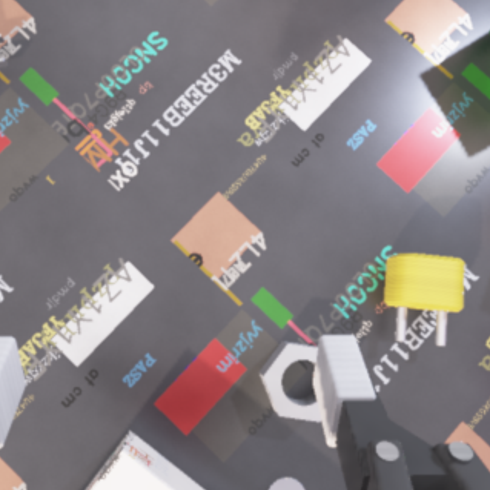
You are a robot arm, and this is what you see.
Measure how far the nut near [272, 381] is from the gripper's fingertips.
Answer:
My estimate: 4.3in.
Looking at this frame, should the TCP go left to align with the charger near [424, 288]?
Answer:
nope
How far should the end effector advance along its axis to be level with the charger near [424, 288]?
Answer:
Around 3.4in to go.
